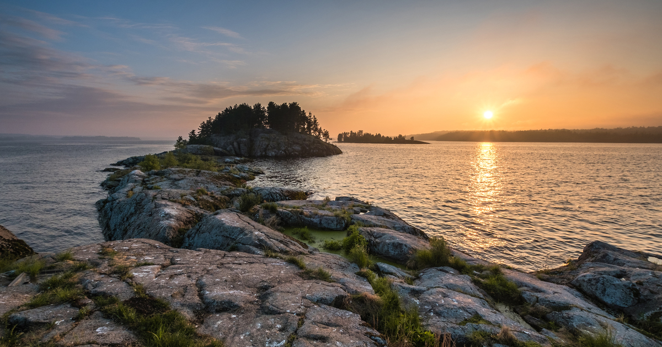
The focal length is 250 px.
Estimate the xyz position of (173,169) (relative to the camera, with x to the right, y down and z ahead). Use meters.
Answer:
(-19.75, -0.45, 31.53)

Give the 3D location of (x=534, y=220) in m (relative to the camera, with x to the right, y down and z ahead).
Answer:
(18.20, 4.21, 22.45)

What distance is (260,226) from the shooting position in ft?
40.3

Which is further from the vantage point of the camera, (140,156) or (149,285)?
(140,156)

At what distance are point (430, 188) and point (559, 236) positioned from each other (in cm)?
1816

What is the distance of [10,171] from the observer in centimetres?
4678

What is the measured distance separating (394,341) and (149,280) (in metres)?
6.27

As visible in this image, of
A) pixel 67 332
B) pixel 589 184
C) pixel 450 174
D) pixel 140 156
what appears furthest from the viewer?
pixel 140 156

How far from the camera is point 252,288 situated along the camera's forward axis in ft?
22.0

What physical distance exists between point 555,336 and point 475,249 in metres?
10.8

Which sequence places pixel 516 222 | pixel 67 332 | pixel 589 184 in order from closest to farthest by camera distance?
pixel 67 332 < pixel 516 222 < pixel 589 184

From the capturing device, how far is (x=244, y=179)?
41.5 m

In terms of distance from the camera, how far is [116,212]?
1689cm

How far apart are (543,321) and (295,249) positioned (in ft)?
28.9

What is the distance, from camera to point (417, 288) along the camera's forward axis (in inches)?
338

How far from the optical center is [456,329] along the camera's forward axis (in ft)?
21.0

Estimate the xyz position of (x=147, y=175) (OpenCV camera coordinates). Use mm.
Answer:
(-21608, 227, 29531)

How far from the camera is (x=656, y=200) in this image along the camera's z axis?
28484mm

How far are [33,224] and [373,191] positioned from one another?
32.5 metres

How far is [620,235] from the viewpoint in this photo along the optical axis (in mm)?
18750

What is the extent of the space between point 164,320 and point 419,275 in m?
9.09

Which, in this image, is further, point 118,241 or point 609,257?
point 609,257

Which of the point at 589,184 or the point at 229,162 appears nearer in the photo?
the point at 589,184
